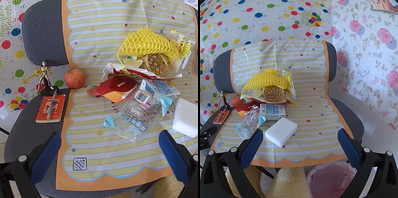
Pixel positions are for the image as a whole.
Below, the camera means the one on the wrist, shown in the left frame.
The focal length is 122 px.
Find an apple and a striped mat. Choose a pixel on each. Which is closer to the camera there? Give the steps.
Apple: pixel (75, 78), depth ≈ 39.3 cm
Striped mat: pixel (110, 153), depth ≈ 23.2 cm
Compare the depths: 23.2 < 39.3
Answer: striped mat
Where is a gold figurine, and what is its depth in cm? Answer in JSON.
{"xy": [45, 75], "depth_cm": 37.1}
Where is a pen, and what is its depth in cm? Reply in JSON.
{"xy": [51, 108], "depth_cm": 31.8}
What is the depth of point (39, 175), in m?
0.060
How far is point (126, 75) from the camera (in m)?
0.355
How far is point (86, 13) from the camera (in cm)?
32.4
